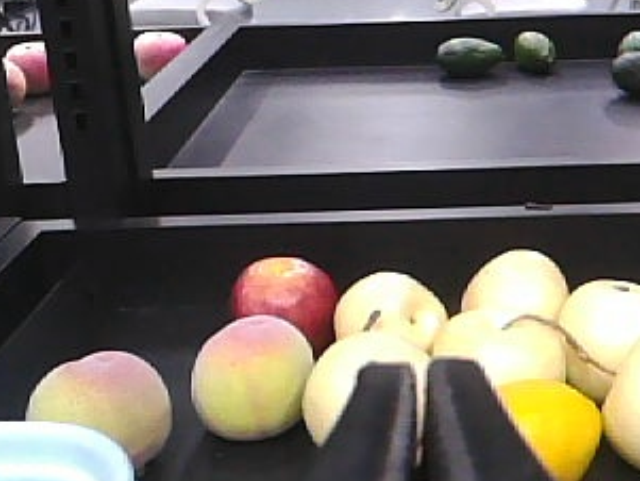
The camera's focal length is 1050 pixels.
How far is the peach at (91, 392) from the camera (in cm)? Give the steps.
Actual span ≈ 7.7 cm
Edge pixels: (48, 373), (170, 427)
Span in the image = √((170 − 48)² + (427 − 373)²) = 133 px
Depth = focal length × actual span ÷ span in the image = 1050 × 7.7 ÷ 133 = 60.8 cm
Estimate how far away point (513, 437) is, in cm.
9.6
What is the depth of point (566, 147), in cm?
116.3
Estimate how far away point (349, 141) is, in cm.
121.8
